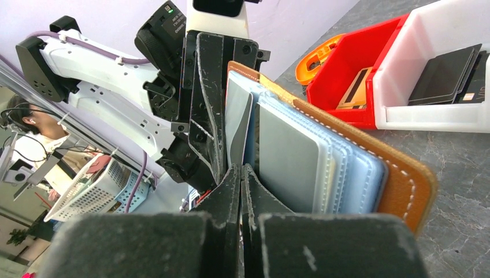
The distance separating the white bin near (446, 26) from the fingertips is 37.8cm.
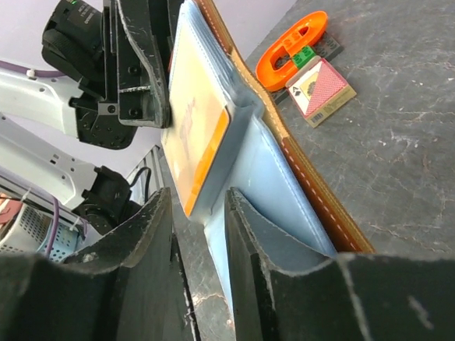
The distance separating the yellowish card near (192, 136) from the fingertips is 2.6cm.
